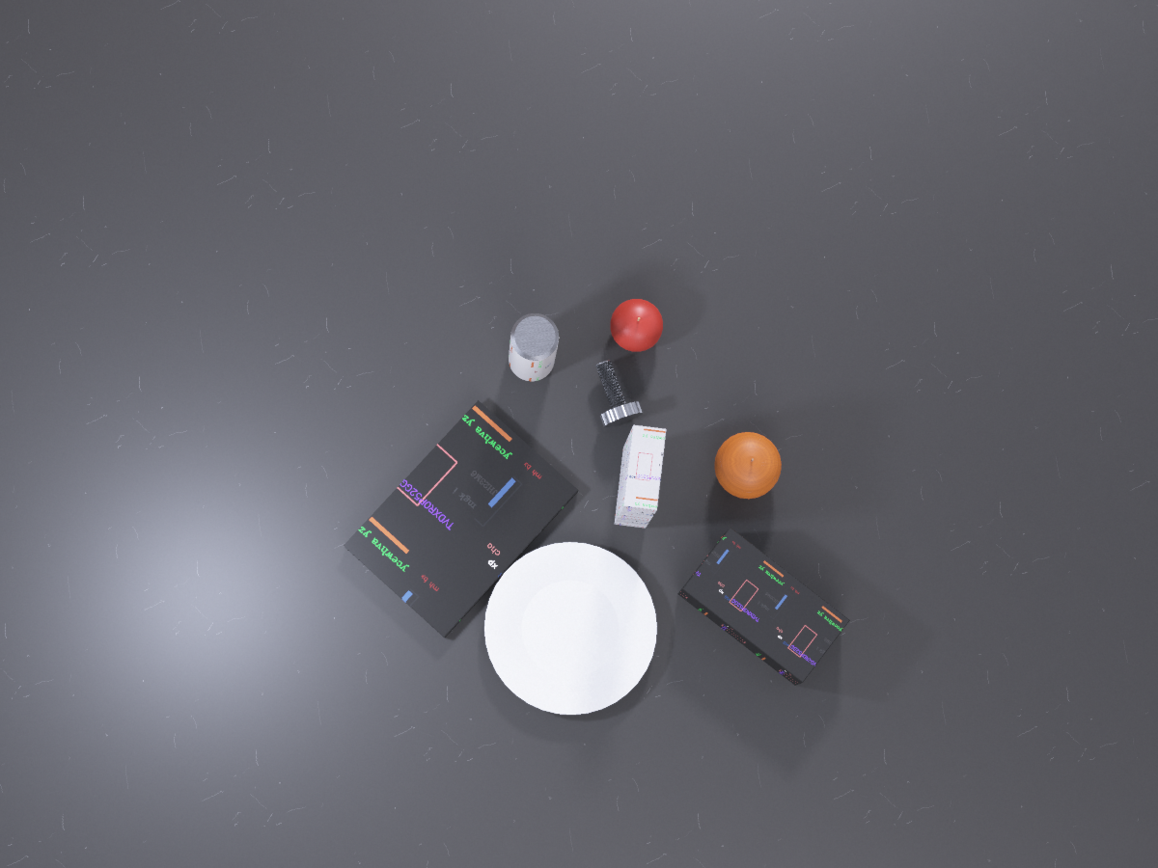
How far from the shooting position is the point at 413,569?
259.1 cm

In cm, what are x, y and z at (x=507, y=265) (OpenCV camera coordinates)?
(-8.3, -19.5, 266.9)

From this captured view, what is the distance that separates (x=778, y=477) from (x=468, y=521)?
0.354 meters

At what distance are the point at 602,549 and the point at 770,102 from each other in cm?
57.0

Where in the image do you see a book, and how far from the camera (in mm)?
[460,519], 2603 mm

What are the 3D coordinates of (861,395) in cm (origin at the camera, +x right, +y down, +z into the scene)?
(32.7, -4.4, 266.5)

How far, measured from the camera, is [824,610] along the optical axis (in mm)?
2560

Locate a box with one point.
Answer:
(640, 476)

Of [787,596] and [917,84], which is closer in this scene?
[787,596]

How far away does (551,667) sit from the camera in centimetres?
259.4

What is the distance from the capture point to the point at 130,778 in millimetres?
2555

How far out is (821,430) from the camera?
2656 mm

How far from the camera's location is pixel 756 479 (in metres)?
2.578

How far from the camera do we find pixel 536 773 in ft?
8.458

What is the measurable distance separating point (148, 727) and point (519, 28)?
91.8 centimetres

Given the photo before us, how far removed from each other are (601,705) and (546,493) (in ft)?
0.812

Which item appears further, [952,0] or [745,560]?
[952,0]

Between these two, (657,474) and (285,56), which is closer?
(657,474)

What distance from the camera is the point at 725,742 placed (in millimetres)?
2594
